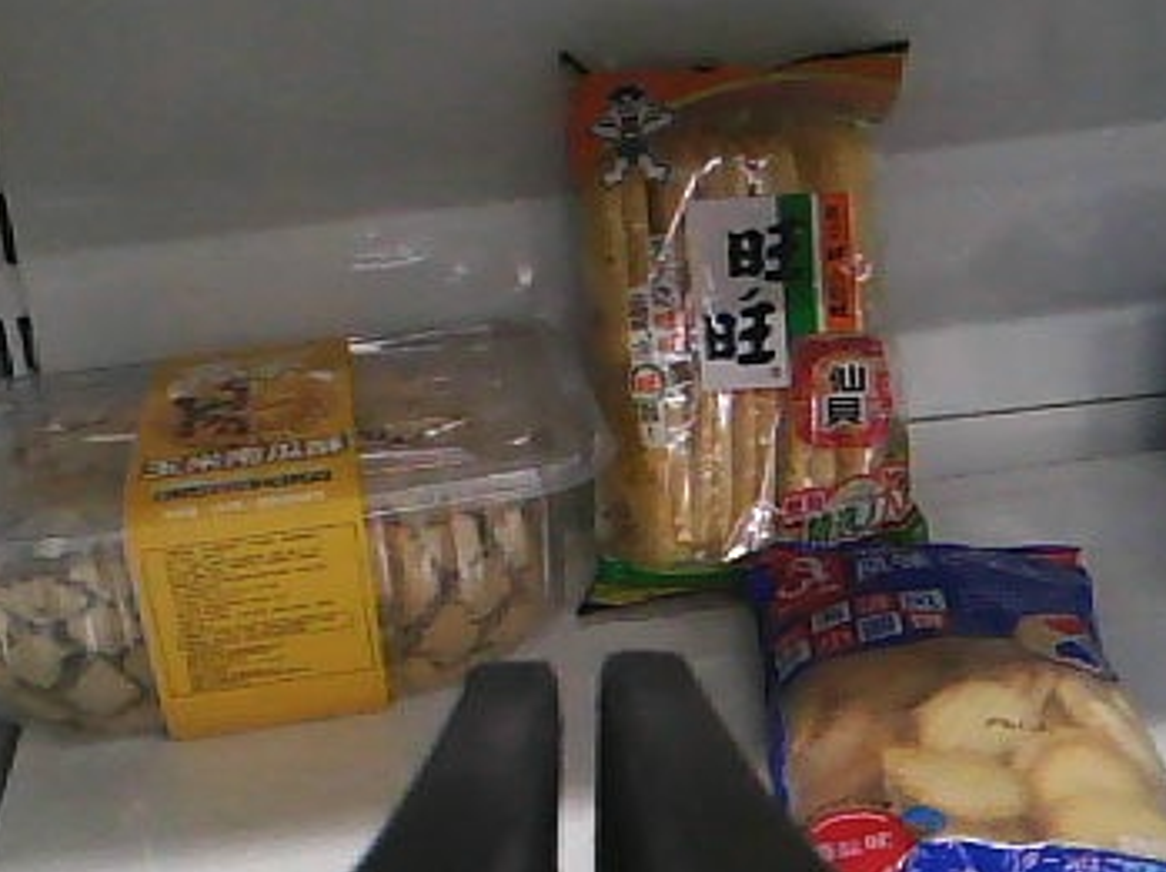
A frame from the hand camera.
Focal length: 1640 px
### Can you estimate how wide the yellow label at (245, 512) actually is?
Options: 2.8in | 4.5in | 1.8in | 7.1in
2.8in

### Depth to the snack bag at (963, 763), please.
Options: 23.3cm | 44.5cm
44.5cm

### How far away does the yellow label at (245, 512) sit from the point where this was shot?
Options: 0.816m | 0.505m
0.505m

